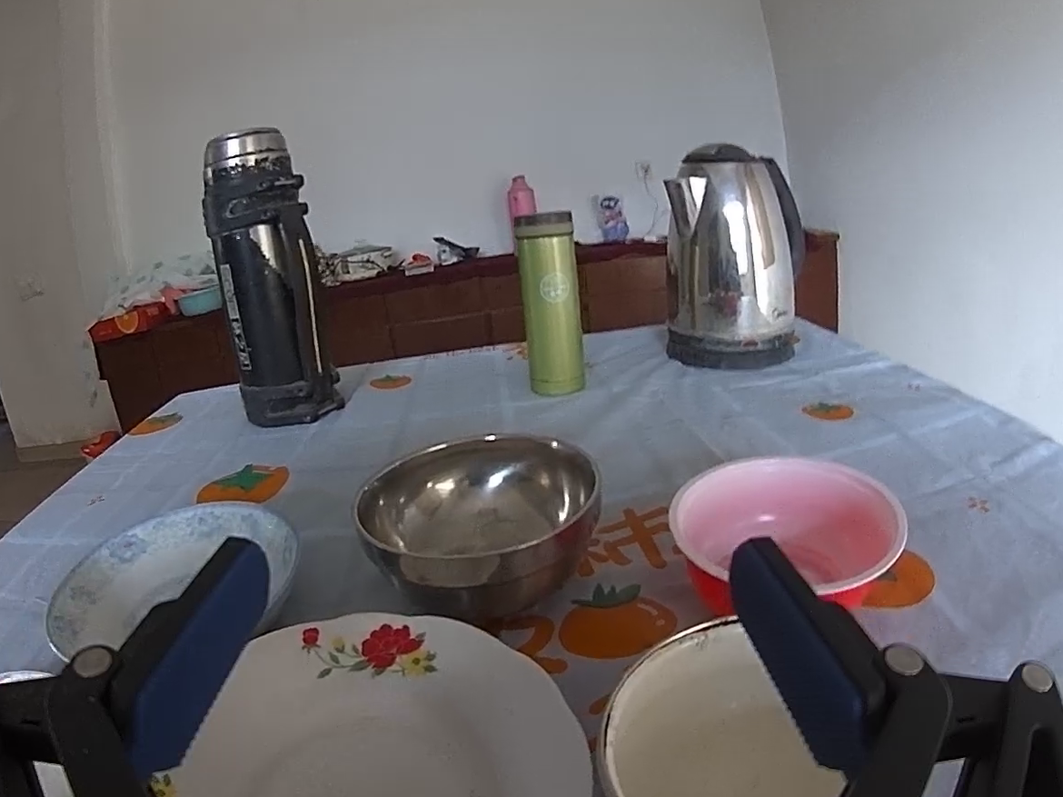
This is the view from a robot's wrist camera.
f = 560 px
A hand reaching in from which edge of the photo is less likely to knock the red-and-pink bowl seen at (838, 523), right or left? -> left
Would moving the steel kettle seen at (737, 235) leftward in the camera view bring it horizontally closer to the green flask? -> yes
Tap the green flask on its side farthest from the steel kettle. Does it scoot left or right as the camera sees it? -> right
